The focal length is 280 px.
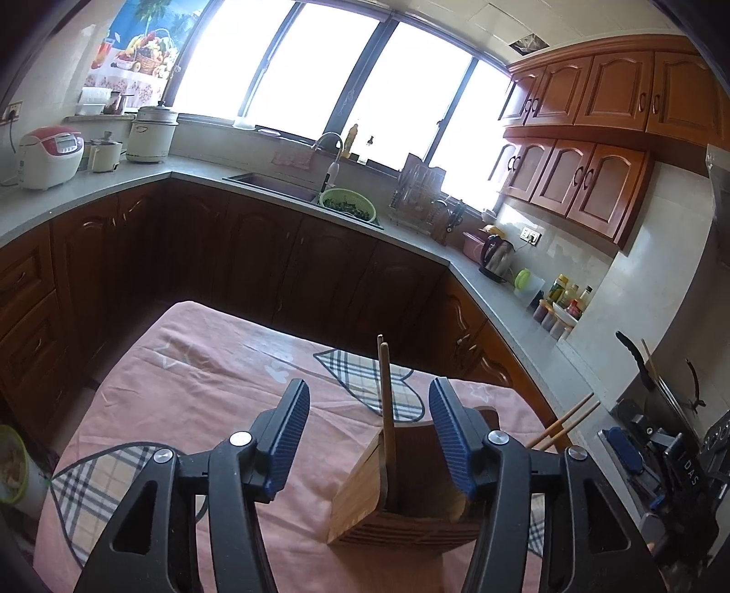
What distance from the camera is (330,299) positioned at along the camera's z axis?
1388 mm

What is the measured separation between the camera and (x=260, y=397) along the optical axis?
1.118 ft

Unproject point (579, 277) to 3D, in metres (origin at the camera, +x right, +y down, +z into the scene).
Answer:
(0.983, -0.167, 1.054)

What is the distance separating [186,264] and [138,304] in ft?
1.176

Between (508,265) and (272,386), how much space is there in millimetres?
1516

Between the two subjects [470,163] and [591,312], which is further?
[470,163]

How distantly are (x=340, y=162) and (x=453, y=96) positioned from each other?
83.4cm

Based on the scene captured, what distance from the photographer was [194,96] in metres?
1.087

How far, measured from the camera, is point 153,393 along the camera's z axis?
266 millimetres

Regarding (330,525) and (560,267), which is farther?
(560,267)

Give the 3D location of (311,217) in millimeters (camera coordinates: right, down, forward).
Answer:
(-240, -415, 1189)

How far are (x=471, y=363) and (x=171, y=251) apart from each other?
1.451 m

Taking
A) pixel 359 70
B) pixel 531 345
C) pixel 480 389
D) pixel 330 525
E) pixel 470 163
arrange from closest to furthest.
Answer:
pixel 330 525 → pixel 480 389 → pixel 531 345 → pixel 359 70 → pixel 470 163

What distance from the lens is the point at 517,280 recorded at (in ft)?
4.518

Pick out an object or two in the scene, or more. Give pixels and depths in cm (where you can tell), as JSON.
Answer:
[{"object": "rice cooker", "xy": [48, 158]}, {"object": "green-rimmed bowl", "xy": [12, 465]}, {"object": "grey counter", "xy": [136, 177], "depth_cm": 78.0}, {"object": "green colander", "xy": [348, 205], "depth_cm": 137.3}, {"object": "wooden utensil holder", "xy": [360, 506]}, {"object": "kettle", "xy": [497, 255], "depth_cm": 146.7}]

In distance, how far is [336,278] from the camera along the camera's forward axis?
133.9cm

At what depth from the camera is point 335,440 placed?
13.06 inches

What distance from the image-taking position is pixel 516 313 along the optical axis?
3.482 feet
